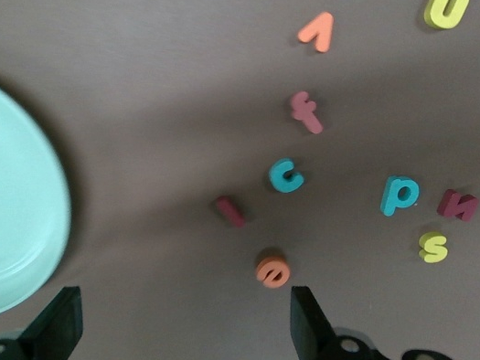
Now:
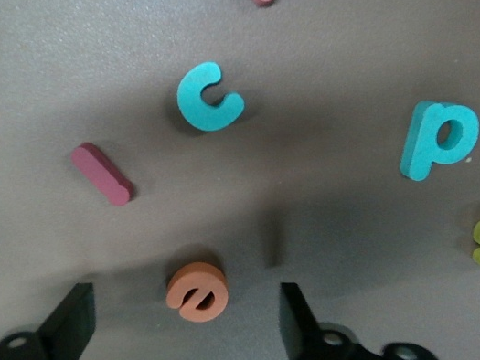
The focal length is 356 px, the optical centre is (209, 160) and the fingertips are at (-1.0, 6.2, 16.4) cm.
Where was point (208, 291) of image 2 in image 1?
[278, 271]
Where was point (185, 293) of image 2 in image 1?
[266, 272]
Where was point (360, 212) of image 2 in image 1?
[359, 230]
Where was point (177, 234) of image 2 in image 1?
[264, 241]
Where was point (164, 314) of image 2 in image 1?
[253, 284]
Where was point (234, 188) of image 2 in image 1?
[296, 218]
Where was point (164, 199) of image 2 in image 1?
[260, 223]
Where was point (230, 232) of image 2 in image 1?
[291, 240]
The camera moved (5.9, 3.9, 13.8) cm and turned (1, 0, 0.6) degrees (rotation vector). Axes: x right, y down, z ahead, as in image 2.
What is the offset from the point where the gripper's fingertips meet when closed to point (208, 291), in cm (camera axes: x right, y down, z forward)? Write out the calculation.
In image 1: (278, 271)
Lens distortion: small
Corrected for the turn = (278, 271) rotated by (-1, 0, -0.6) degrees = (280, 277)
Shift in x = 280 - 208 = 72 px
Pixels from centre = 280 - 209 = 71 px
Depth = (focal length * move right - pixels from centre * move ahead) / shift = (356 * 5.9 - 71 * 13.8) / 72 = (2100.4 - 979.8) / 72 = 1120.6 / 72 = 15.6 cm
Right of the camera = (x - centre x) * depth / focal length = (208 - 209) * 15.6 / 356 = 0.0 cm
Down from the camera = (y - centre y) * depth / focal length = (291 - 160) * 15.6 / 356 = 5.7 cm
From the fingertips = (right, down, depth) - fingertips = (0.0, 5.7, 15.6) - (-1.0, 6.2, 16.4) = (1.0, -0.5, -0.8) cm
Between the fingers? yes
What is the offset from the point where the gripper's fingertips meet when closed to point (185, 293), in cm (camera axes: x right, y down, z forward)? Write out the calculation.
In image 1: (266, 272)
Lens distortion: small
Corrected for the turn = (266, 272) rotated by (-1, 0, -0.6) degrees = (268, 278)
Shift in x = 268 - 185 = 83 px
Pixels from centre = 268 - 209 = 59 px
Depth = (focal length * move right - pixels from centre * move ahead) / shift = (356 * 5.9 - 59 * 13.8) / 83 = (2100.4 - 814.2) / 83 = 1286.2 / 83 = 15.5 cm
Right of the camera = (x - centre x) * depth / focal length = (185 - 209) * 15.5 / 356 = -1.0 cm
Down from the camera = (y - centre y) * depth / focal length = (293 - 160) * 15.5 / 356 = 5.8 cm
From the fingertips = (right, down, depth) - fingertips = (-1.0, 5.8, 15.5) - (-1.0, 6.2, 16.4) = (0.0, -0.4, -0.9) cm
Between the fingers? yes
